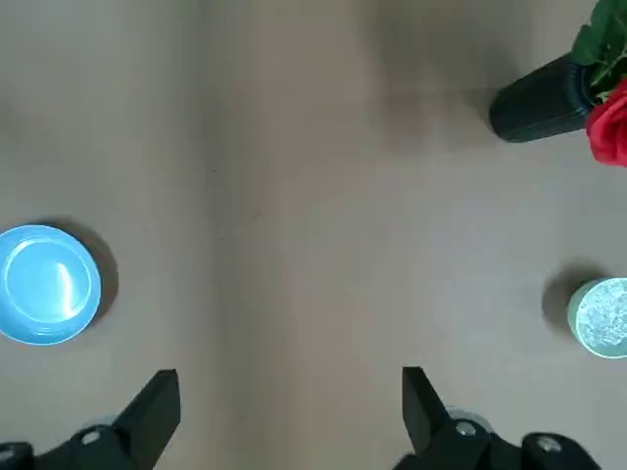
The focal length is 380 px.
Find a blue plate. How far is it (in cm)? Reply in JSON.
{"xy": [51, 276], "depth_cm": 63.5}
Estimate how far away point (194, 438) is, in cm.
66.6
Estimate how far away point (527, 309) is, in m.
0.658
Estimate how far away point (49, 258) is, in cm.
63.2
